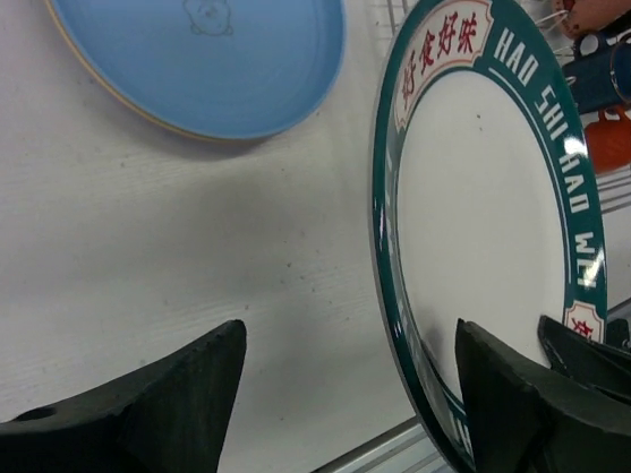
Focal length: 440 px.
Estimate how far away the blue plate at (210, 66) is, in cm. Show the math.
True size ≈ 17.2 cm
Edges: (87, 67), (339, 67)
Apparent size = 339 - 87 = 252 px
Distance from the camera = focal length · true size / apparent size = 440 · 17.2 / 252 = 30.0 cm
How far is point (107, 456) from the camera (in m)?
0.066
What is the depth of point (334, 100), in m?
0.391
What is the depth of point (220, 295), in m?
0.350
